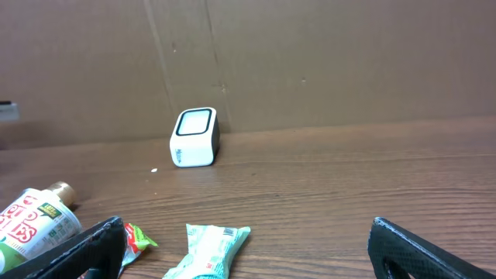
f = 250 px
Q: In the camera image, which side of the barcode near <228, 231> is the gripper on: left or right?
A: right
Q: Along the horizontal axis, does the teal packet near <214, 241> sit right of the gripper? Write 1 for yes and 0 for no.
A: 0
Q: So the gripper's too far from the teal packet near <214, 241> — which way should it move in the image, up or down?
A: down
